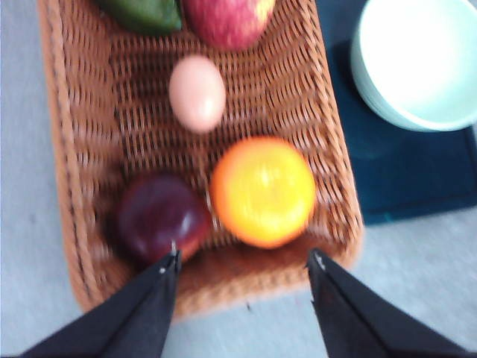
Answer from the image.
Operator: How wide is the bright orange round fruit located at (262, 186), for grasping purposes?
Robot: ~0.078 metres
Operator: So how far is the small smooth brownish-orange egg located at (196, 83) from the green avocado located at (153, 18)?
Robot: ~0.059 metres
Operator: Give the depth of the bright orange round fruit located at (262, 186) relative to the camera.
Robot: ~0.228 metres
Operator: How far should the jaws open to grab the small smooth brownish-orange egg?
Robot: ~0.042 metres
Operator: would the dark purple-red fruit located at (159, 212) be more than 0.03 metres across
Robot: yes
